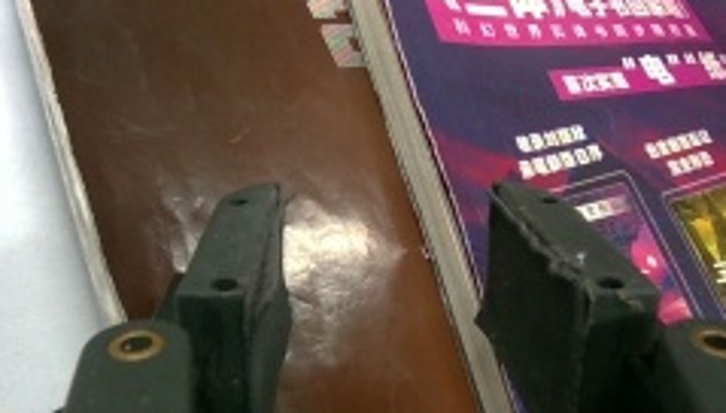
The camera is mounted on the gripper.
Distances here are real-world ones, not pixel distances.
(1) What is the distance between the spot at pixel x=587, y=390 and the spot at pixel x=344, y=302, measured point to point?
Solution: approximately 0.060 meters
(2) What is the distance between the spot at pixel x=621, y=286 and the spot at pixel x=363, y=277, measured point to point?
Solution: approximately 0.065 meters
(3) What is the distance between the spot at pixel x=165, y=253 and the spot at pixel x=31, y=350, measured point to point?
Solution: approximately 0.026 meters
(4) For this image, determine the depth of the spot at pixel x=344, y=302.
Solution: approximately 0.128 meters
